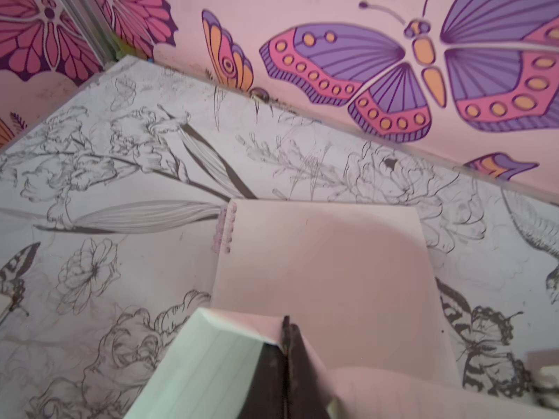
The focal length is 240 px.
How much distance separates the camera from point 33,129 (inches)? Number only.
11.8

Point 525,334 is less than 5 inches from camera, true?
No

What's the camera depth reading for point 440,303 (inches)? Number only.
7.5

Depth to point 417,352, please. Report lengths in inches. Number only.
6.9

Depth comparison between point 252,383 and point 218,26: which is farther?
point 218,26

